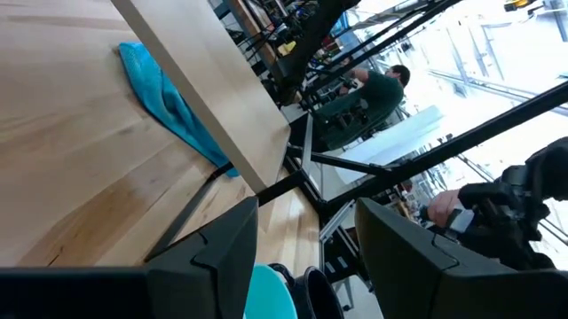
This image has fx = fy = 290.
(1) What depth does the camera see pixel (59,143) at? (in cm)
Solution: It's 26.3cm away.
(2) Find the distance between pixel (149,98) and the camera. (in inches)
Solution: About 16.0in.
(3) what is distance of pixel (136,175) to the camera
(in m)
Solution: I'd say 0.327m.
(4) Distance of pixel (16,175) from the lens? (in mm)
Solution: I'd estimate 220mm.
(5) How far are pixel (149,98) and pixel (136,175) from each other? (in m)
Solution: I get 0.133m.
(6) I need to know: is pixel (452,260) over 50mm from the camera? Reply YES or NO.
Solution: YES
